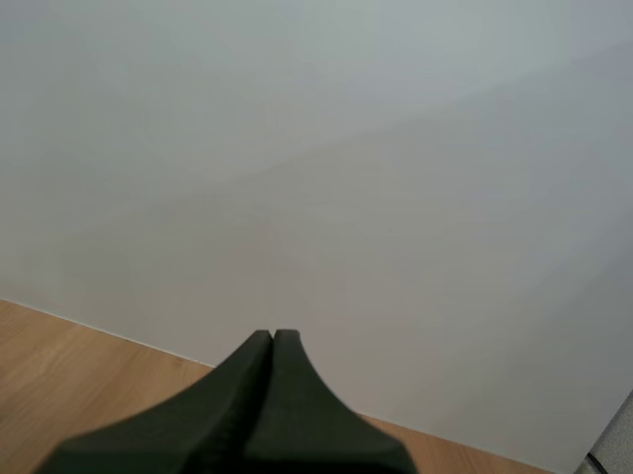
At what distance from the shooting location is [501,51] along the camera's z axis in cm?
34.9

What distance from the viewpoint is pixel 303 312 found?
446mm

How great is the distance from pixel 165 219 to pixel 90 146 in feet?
0.347

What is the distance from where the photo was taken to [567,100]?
359 mm

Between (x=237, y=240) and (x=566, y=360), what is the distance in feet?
1.332

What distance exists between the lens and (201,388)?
0.074m

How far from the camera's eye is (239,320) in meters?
0.454

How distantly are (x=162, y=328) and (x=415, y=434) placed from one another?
1.129ft

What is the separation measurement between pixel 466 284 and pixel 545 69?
0.738ft

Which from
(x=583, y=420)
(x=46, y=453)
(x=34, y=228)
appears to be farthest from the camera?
(x=583, y=420)

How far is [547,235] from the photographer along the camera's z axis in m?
0.401

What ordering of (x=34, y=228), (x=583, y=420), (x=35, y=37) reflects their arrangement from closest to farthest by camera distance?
1. (x=35, y=37)
2. (x=34, y=228)
3. (x=583, y=420)

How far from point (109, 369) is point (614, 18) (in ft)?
1.984

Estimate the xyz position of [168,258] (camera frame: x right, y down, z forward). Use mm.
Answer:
(-171, 20, 434)

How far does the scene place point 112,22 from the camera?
358mm

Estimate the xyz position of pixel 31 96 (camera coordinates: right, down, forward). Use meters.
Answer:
(-0.291, -0.147, 0.384)

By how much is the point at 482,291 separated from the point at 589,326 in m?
0.133

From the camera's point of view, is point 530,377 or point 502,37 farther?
point 530,377

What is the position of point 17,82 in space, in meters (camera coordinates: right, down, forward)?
(-0.302, -0.159, 0.381)

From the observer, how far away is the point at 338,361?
0.464m

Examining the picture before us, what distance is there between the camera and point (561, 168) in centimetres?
37.9

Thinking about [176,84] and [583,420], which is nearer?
[176,84]

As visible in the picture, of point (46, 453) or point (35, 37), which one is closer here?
point (46, 453)
